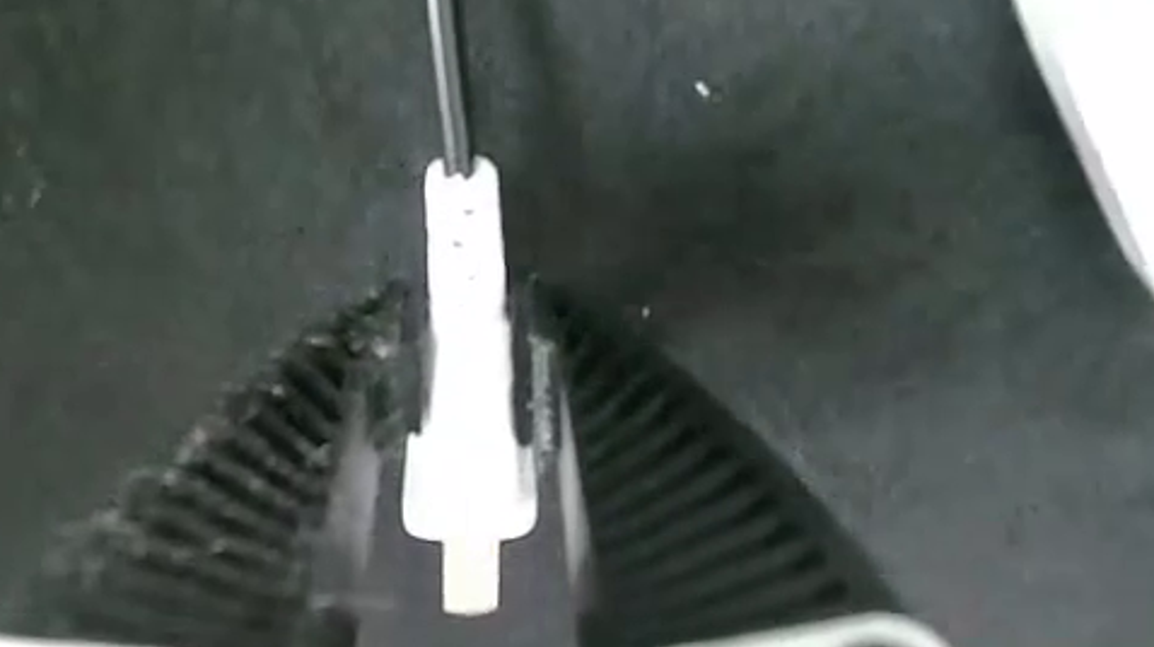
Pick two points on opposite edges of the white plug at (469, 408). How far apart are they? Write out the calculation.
Real size ≈ 5.2 cm
Opposite edges: (469, 177), (469, 614)
Size in pixels = 614 - 177 = 437 px
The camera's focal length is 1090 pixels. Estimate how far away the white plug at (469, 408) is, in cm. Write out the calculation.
Distance from the camera = focal length * real size / size in pixels = 1090 * 5.2 / 437 = 13.0 cm
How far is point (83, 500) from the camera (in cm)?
17.1
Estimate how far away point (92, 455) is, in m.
0.166
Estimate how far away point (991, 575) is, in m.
0.167
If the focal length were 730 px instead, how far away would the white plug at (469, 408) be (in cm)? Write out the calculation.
Distance from the camera = focal length * real size / size in pixels = 730 * 5.2 / 437 = 8.7 cm
